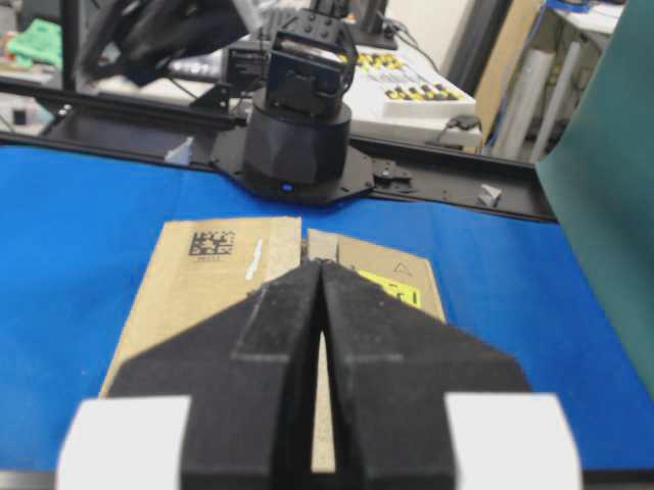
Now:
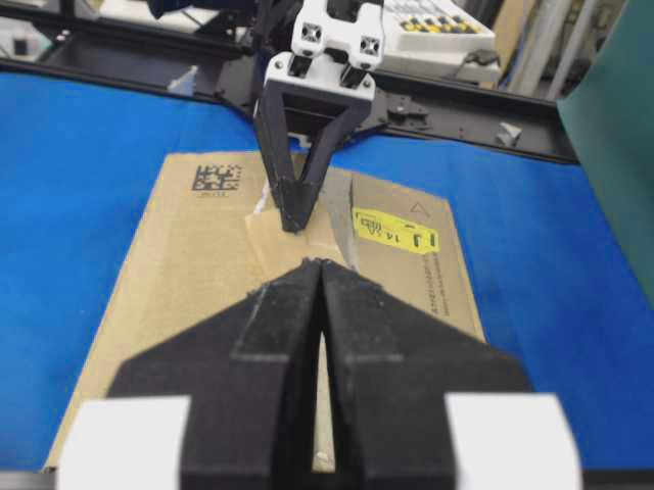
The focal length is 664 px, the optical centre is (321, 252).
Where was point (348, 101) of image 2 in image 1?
moved
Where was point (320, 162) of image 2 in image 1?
moved
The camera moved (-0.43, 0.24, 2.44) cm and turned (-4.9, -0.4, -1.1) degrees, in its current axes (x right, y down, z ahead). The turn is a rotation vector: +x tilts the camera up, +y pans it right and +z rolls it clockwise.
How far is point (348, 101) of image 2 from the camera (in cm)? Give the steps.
Same point in image 1: it moved, so can't triangulate
Estimated depth ≈ 36.0 cm
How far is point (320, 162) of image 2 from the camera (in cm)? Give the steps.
Same point in image 1: it moved, so can't triangulate
Estimated depth ≈ 36.9 cm
